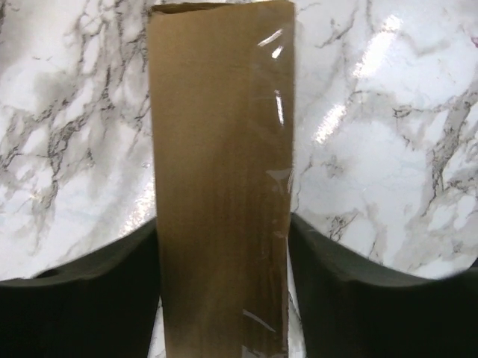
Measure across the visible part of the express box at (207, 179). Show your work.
Physical span ≈ 4.9 cm
Edge pixels: (155, 179), (290, 179)
Span in the image = 290 - 155 = 135 px
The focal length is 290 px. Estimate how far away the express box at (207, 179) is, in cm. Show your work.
Distance = focal length · physical span / span in the image = 290 · 4.9 / 135 = 10.5 cm
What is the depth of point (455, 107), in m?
0.21
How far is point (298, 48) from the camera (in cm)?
19.3
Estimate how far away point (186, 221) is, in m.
0.11
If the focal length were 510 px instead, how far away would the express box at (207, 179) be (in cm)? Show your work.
Distance = focal length · physical span / span in the image = 510 · 4.9 / 135 = 18.5 cm
